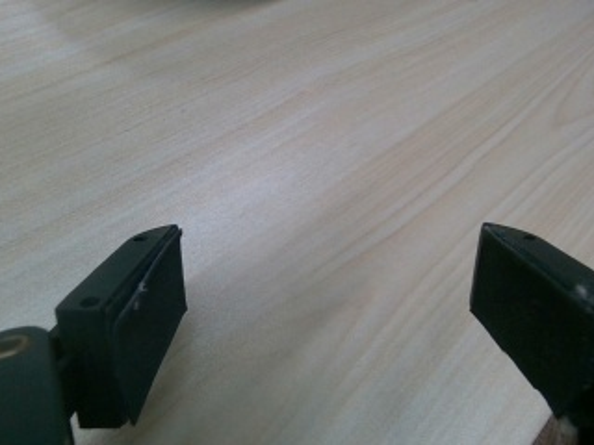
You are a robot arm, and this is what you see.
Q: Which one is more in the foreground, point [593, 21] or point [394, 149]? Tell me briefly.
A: Looking at point [593, 21] and point [394, 149], the camera sits closer to point [394, 149].
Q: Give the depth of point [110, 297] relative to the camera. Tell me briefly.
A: Point [110, 297] lies at roughly 6.5 centimetres from the camera.
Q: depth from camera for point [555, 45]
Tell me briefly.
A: In camera coordinates, point [555, 45] has a depth of 22.2 centimetres.
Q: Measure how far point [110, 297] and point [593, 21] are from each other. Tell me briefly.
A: In the real scene, point [110, 297] and point [593, 21] are separated by 30.4 centimetres, point to point.
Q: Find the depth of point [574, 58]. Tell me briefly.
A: Point [574, 58] appears at a camera distance of 22.2 centimetres.
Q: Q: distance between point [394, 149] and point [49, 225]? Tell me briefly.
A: The distance from point [394, 149] to point [49, 225] is 12.6 centimetres.
